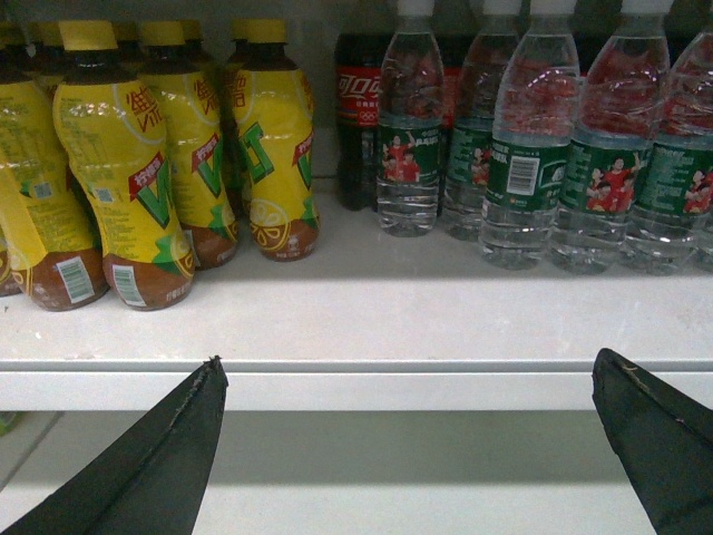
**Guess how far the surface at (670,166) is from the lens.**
The surface at (670,166) sits about 14.0 inches away.

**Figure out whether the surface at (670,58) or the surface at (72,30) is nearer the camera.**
Closer: the surface at (72,30)

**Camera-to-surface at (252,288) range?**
The depth is 15.4 inches.

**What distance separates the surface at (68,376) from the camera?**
Looks like 12.0 inches.

